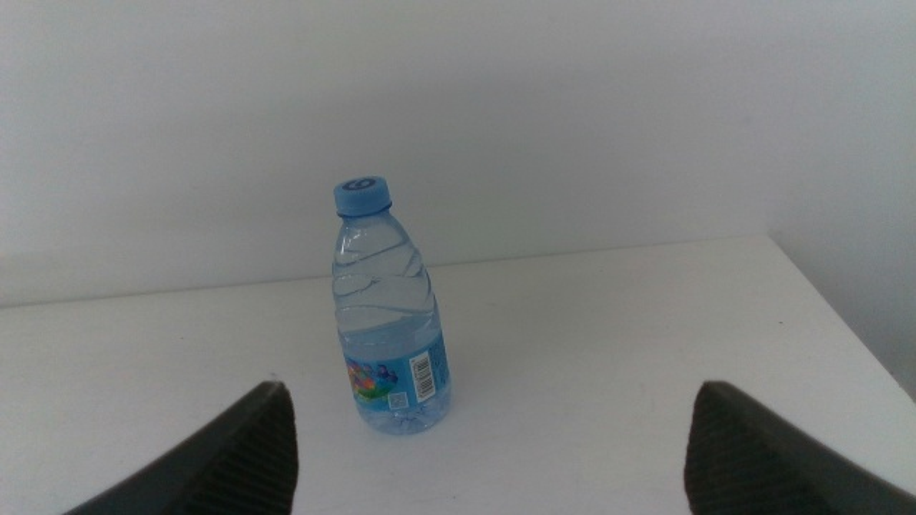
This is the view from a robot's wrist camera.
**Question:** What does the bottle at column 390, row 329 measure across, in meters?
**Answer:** I'd say 0.060 m.

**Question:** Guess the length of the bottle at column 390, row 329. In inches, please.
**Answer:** I make the bottle at column 390, row 329 about 6.5 in.

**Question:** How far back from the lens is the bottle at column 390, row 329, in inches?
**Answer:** Roughly 15.2 in.

